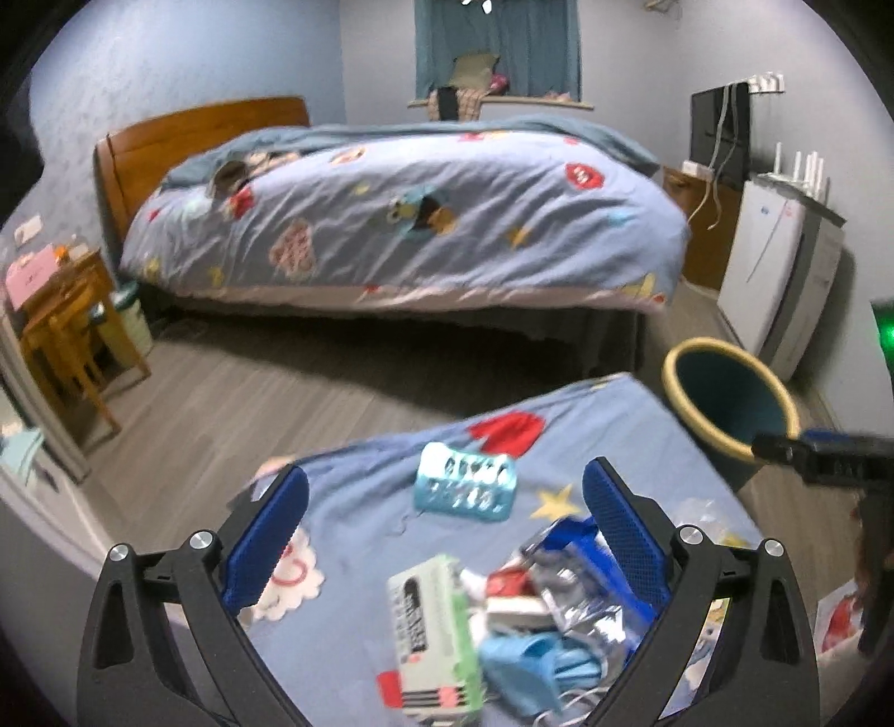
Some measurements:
Can you tell how far the teal blister pack at 465,484 is from the camera in inches? Answer in JSON. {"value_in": 13.0}
Which of these is closer to the viewer: the blue cartoon bedspread at 390,480 or the green-white carton at 433,632? Answer in JSON. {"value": "green-white carton"}
Measure longest side of the teal blister pack at 465,484. In inches, please. Answer in JSON. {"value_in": 4.0}
Say the depth of the wooden cabinet at 704,223. In inches, please. Answer in JSON. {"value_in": 41.9}
Guess how far the blue-silver foil wrapper at 581,582 is from the lens. In inches, please. Answer in JSON. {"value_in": 7.8}
How far is it from the blue-silver foil wrapper at 581,582 over to the wooden cabinet at 704,223 in inches? Answer in JSON. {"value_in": 60.3}
